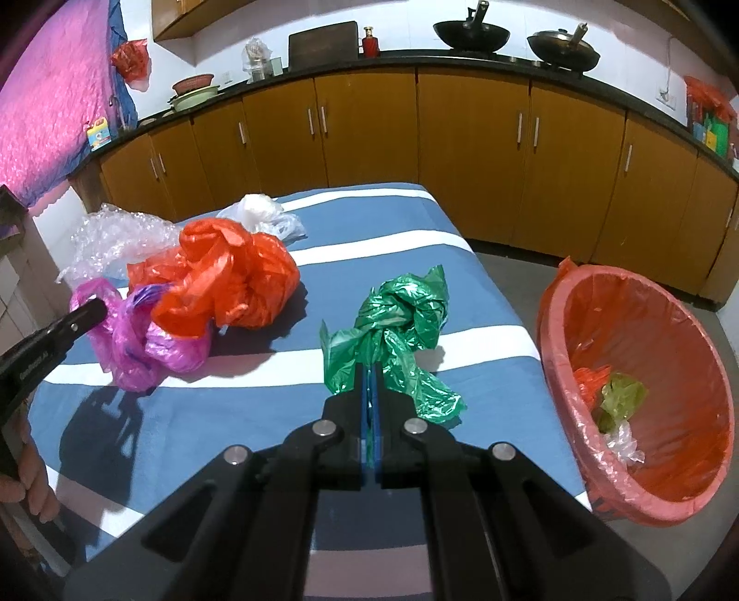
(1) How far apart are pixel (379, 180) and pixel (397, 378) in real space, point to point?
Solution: About 104.7 cm.
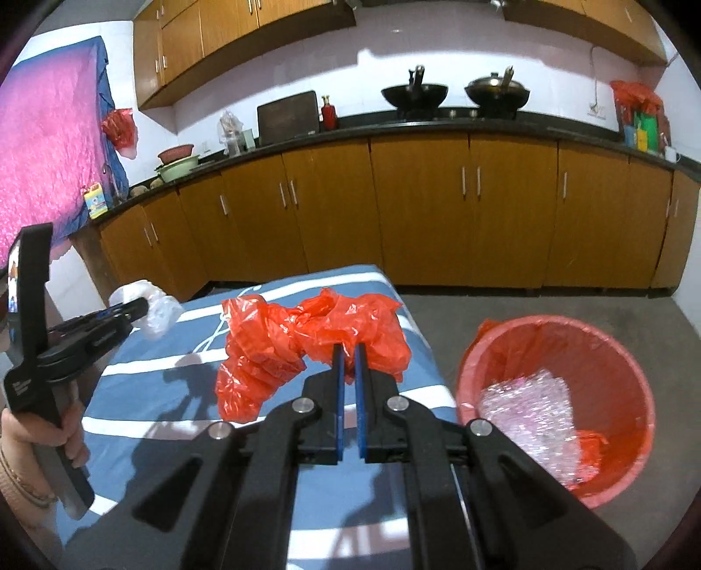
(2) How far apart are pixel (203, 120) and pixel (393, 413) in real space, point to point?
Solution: About 230.6 cm.
